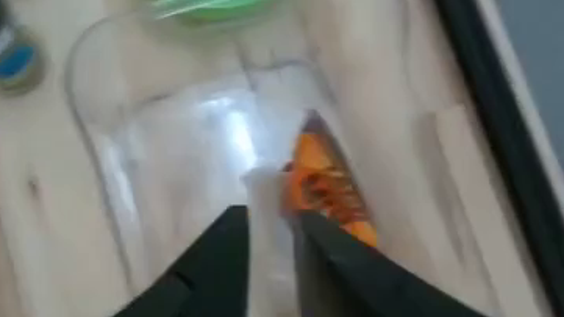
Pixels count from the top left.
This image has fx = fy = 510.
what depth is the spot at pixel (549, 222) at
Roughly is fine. 35cm.
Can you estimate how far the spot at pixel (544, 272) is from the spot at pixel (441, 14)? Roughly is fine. 19cm.
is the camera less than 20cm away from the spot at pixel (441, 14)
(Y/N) N.
